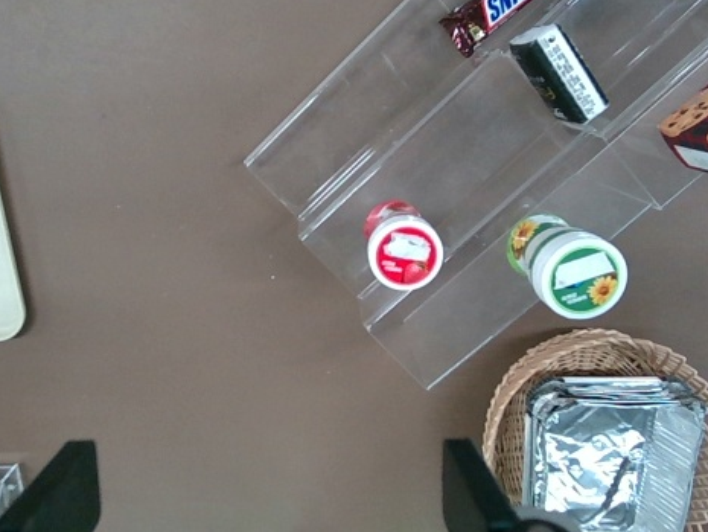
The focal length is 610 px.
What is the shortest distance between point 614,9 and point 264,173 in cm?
35.1

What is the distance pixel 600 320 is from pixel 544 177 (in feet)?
0.554

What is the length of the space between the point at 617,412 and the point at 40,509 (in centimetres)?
61.0

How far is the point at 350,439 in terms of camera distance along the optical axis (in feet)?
2.232

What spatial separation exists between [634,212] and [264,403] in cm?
41.3

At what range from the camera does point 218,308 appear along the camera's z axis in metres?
0.627

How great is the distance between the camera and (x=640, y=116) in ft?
1.885

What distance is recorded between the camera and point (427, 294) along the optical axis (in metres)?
0.603

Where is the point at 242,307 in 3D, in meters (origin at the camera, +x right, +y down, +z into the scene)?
(-0.116, 0.043, 0.627)

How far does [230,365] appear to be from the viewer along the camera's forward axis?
648 mm

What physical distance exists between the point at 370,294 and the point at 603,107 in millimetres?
247

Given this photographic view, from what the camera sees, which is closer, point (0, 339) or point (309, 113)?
point (309, 113)

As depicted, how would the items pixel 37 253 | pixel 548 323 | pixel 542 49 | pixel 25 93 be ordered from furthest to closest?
pixel 548 323
pixel 37 253
pixel 25 93
pixel 542 49

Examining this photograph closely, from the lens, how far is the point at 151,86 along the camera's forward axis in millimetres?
555

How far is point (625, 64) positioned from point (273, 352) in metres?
0.441

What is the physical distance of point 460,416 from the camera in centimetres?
68.2

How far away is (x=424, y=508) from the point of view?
0.711 m

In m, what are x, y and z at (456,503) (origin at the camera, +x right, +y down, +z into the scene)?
(0.021, 0.050, 0.131)

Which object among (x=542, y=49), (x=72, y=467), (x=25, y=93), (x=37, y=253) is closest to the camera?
(x=72, y=467)

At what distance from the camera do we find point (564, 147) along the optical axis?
1.926 feet

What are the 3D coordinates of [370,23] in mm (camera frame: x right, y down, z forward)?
(15, -222, 547)

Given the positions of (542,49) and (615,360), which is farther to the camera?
(615,360)

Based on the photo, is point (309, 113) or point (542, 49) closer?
point (542, 49)
